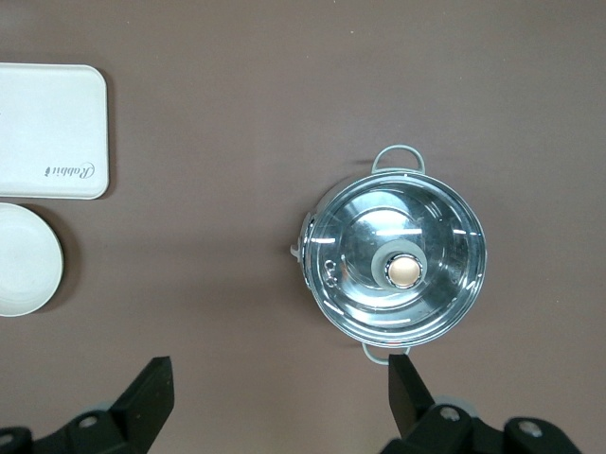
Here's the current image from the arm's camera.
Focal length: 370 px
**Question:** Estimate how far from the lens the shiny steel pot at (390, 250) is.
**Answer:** 45.6 centimetres

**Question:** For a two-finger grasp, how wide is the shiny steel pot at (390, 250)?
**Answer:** 24.0 centimetres

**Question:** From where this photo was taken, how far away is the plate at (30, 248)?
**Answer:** 63.6 centimetres

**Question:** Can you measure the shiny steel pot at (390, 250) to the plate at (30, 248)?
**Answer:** 61.5 centimetres

